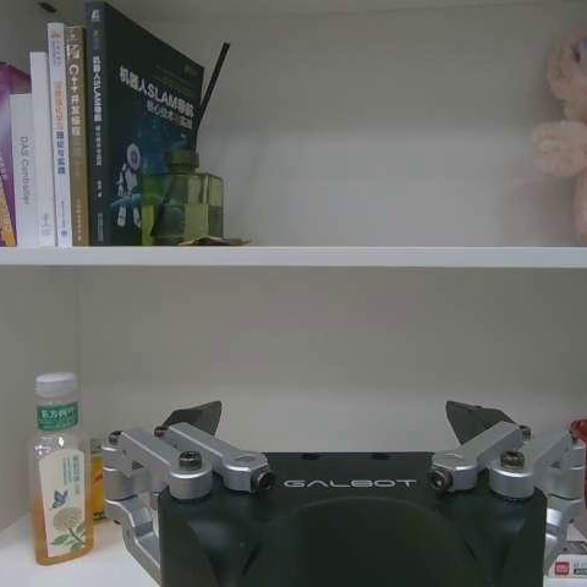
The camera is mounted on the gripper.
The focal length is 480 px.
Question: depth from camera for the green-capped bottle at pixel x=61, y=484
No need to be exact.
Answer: That's 52 cm.

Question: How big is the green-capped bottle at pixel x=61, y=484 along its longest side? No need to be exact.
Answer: I make the green-capped bottle at pixel x=61, y=484 about 21 cm.

